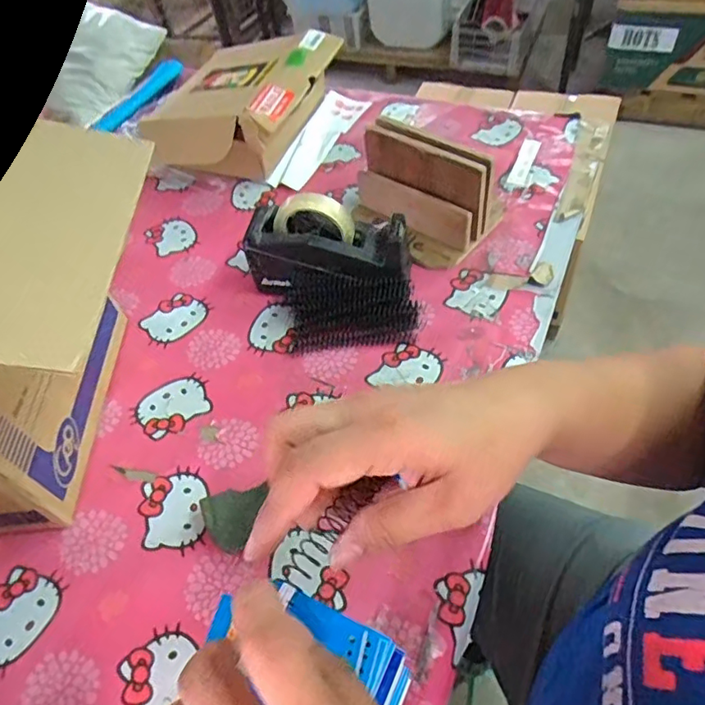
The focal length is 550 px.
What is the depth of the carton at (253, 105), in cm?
91.6
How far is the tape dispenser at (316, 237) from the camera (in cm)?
69.6
